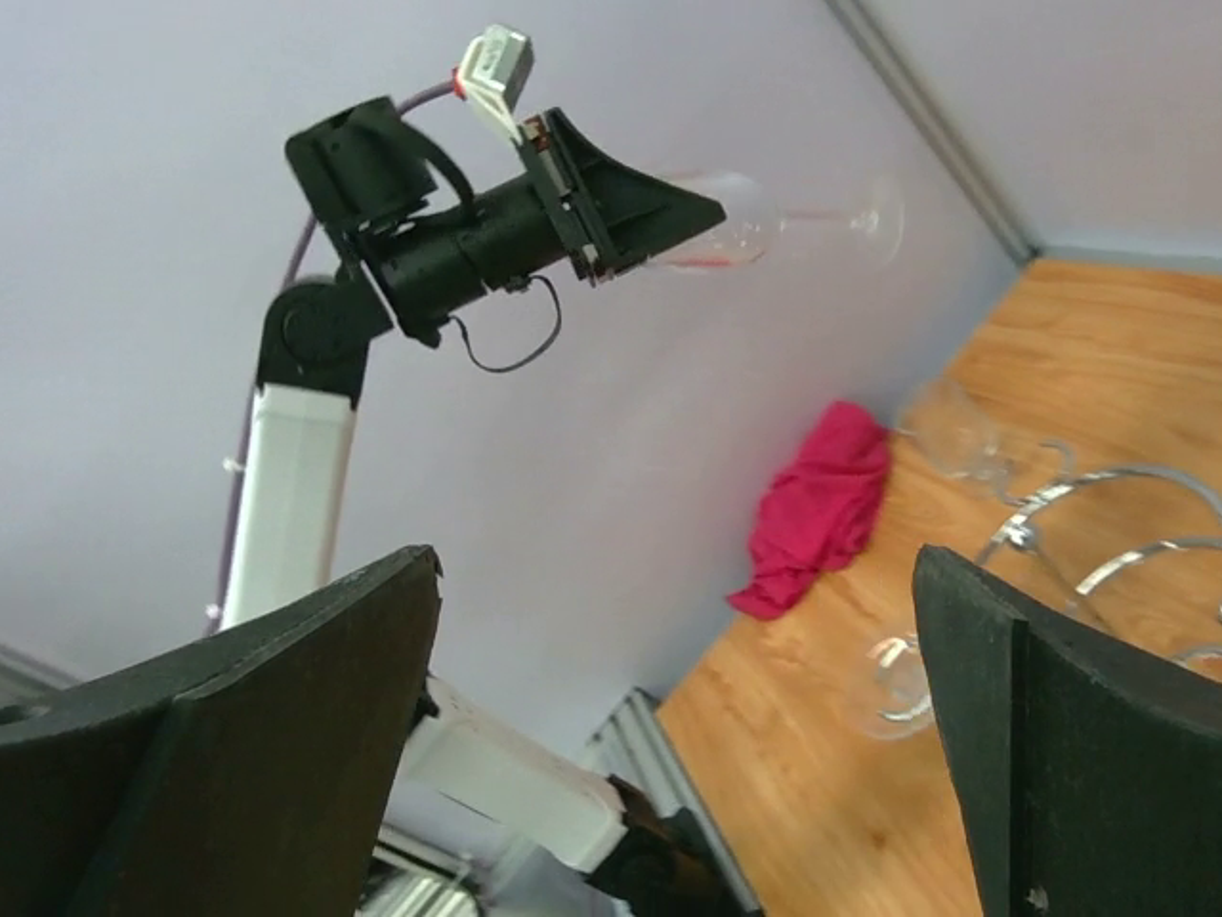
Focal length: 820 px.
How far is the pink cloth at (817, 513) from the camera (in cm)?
92.2
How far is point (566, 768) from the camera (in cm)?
63.5
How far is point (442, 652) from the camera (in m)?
0.911
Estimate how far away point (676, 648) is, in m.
1.021
